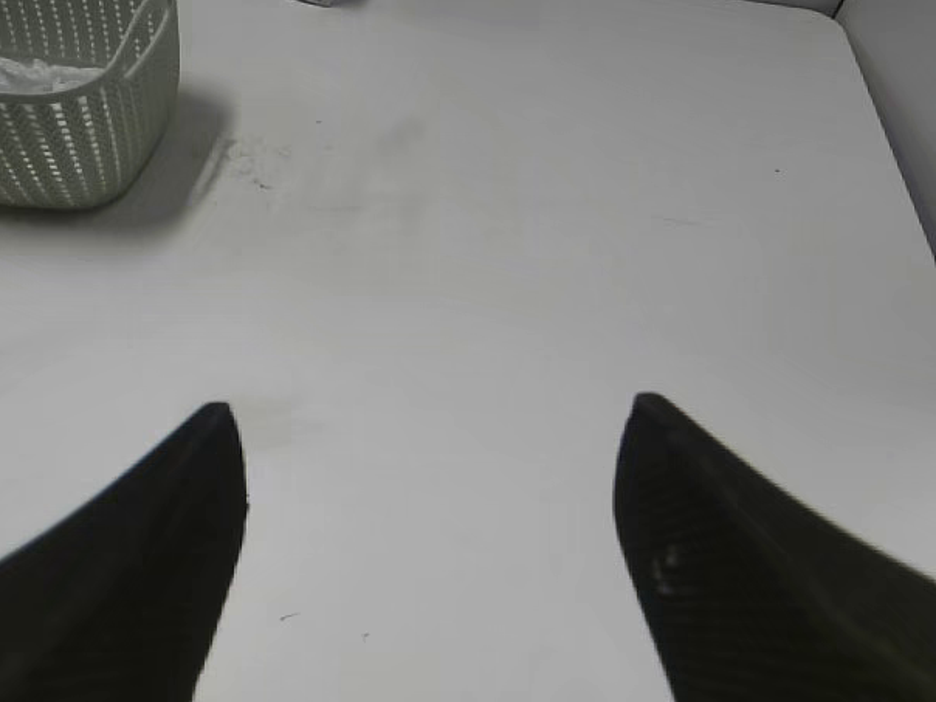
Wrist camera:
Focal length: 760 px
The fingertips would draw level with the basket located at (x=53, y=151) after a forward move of 27.8 centimetres.
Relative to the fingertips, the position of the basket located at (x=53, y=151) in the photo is higher.
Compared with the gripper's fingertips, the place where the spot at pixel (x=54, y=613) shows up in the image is lower.
